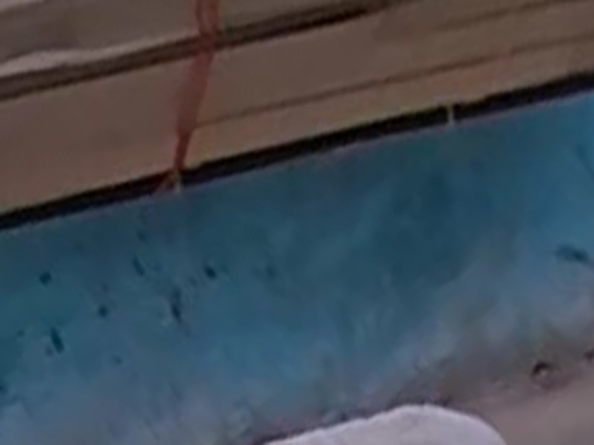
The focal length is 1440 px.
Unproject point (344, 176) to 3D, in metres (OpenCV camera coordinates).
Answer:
(0.036, -0.035, 1.124)

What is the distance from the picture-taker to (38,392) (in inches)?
43.11

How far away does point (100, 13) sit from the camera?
0.50 meters

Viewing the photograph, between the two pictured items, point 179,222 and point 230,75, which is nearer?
point 230,75

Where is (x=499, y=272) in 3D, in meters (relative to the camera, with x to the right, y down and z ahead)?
(0.176, 0.044, 1.269)

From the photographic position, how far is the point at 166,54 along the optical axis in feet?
1.74

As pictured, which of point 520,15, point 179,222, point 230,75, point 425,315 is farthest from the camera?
point 425,315

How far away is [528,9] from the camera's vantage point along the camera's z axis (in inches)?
24.11

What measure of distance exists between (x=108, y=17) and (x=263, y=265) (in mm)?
666

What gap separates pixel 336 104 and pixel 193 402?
642mm

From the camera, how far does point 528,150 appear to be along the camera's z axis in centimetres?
119.4

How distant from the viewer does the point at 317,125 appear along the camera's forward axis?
0.61 m

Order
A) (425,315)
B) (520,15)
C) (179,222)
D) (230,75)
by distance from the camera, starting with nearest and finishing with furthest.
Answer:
(230,75)
(520,15)
(179,222)
(425,315)

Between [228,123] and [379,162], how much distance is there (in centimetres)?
56.4

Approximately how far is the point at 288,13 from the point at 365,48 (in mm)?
44

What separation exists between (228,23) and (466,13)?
0.365 ft

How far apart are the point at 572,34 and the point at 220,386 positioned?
62.9 centimetres

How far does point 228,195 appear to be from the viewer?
1071mm

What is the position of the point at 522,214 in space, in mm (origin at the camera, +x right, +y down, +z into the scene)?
(191, -6, 1240)

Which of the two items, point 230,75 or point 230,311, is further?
point 230,311

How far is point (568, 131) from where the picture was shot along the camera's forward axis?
3.944ft

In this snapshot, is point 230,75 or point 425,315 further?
point 425,315

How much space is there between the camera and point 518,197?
1.23m
